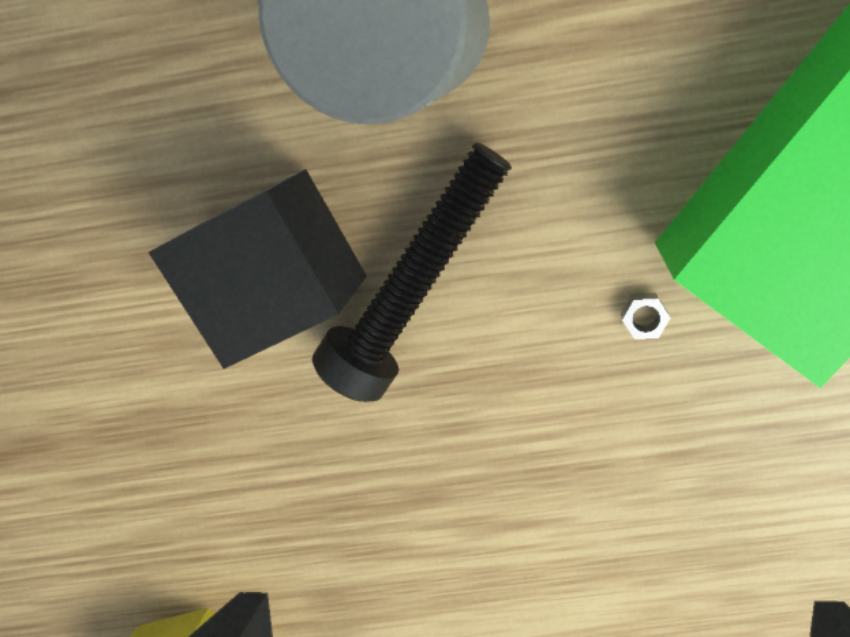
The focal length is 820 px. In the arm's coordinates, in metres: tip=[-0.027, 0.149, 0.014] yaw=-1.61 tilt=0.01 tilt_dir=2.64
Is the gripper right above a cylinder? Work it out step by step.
Cylinder: pixel (373, 42)
Going straight down, the gripper lands at: (541, 358)
Error right in the image ≈ -0.026 m
Error up in the image ≈ 0.074 m
Image right, in the arm's axes = (cos(yaw), sin(yaw)) = (cos(-1.61), sin(-1.61)) = (-0.039, -0.999)
Image up, in the arm's axes = (-sin(yaw), cos(yaw)) = (0.999, -0.039)
Move = error right × image right + error up × image up = -0.026 × (-0.039, -0.999) + 0.074 × (0.999, -0.039) = (0.075, 0.023) m
Target = tip + move = (-0.027, 0.149) + (0.075, 0.023) = (0.048, 0.172) m
Length of the move = √(0.075² + 0.023²) = 0.078 m
Lined up (within 0.02 m)? 0.078 ≥ 0.02, so no
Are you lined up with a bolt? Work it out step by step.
Bolt: pixel (367, 347)
Going straight down, the gripper lands at: (541, 358)
Error right in the image ≈ -0.039 m
Error up in the image ≈ 0.007 m
Image right, in the arm's axes = (cos(yaw), sin(yaw)) = (cos(-1.61), sin(-1.61)) = (-0.039, -0.999)
Image up, in the arm's axes = (-sin(yaw), cos(yaw)) = (0.999, -0.039)
Move = error right × image right + error up × image up = -0.039 × (-0.039, -0.999) + 0.007 × (0.999, -0.039) = (0.009, 0.039) m
Target = tip + move = (-0.027, 0.149) + (0.009, 0.039) = (-0.018, 0.188) m
Length of the move = √(0.009² + 0.039²) = 0.040 m
Lined up (within 0.02 m)? 0.040 ≥ 0.02, so no
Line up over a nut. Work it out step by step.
Nut: pixel (644, 329)
Going straight down, the gripper lands at: (541, 358)
Error right in the image ≈ 0.025 m
Error up in the image ≈ 0.009 m
Image right, in the arm's axes = (cos(yaw), sin(yaw)) = (cos(-1.61), sin(-1.61)) = (-0.039, -0.999)
Image up, in the arm's axes = (-sin(yaw), cos(yaw)) = (0.999, -0.039)
Move = error right × image right + error up × image up = 0.025 × (-0.039, -0.999) + 0.009 × (0.999, -0.039) = (0.008, -0.025) m
Target = tip + move = (-0.027, 0.149) + (0.008, -0.025) = (-0.019, 0.124) m
Length of the move = √(0.008² + (-0.025)²) = 0.026 m
Lined up before moving (within 0.02 m)? 0.026 ≥ 0.02, so no
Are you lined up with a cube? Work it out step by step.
Cube: pixel (262, 270)
Going straight down, the gripper lands at: (541, 358)
Error right in the image ≈ -0.056 m
Error up in the image ≈ 0.030 m
Image right, in the arm's axes = (cos(yaw), sin(yaw)) = (cos(-1.61), sin(-1.61)) = (-0.039, -0.999)
Image up, in the arm's axes = (-sin(yaw), cos(yaw)) = (0.999, -0.039)
Move = error right × image right + error up × image up = -0.056 × (-0.039, -0.999) + 0.030 × (0.999, -0.039) = (0.032, 0.055) m
Target = tip + move = (-0.027, 0.149) + (0.032, 0.055) = (0.005, 0.204) m
Length of the move = √(0.032² + 0.055²) = 0.064 m
Lined up (within 0.02 m)? 0.064 ≥ 0.02, so no
